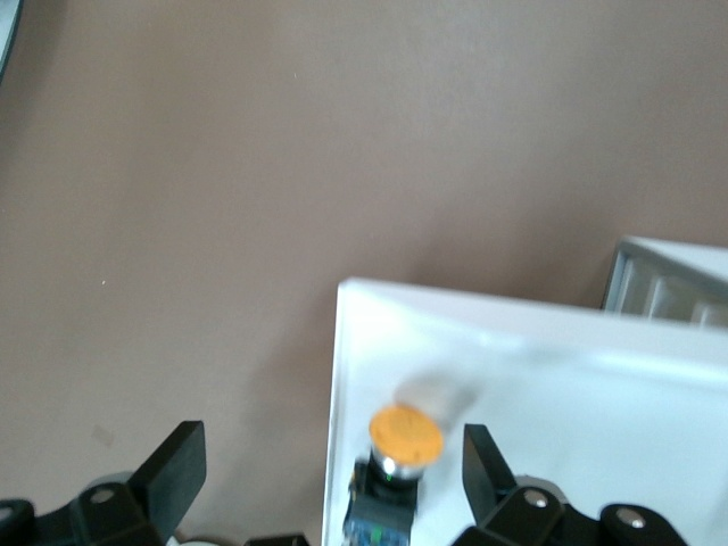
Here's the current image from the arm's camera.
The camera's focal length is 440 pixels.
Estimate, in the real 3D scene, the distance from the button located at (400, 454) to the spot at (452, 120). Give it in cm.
29.7cm

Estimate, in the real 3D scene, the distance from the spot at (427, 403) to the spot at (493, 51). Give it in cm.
30.5cm

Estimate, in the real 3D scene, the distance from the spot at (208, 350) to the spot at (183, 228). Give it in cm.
14.2cm

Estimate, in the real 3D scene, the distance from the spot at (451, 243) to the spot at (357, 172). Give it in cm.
11.3cm

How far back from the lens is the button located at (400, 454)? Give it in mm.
210mm

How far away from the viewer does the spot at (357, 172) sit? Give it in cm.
42.2cm

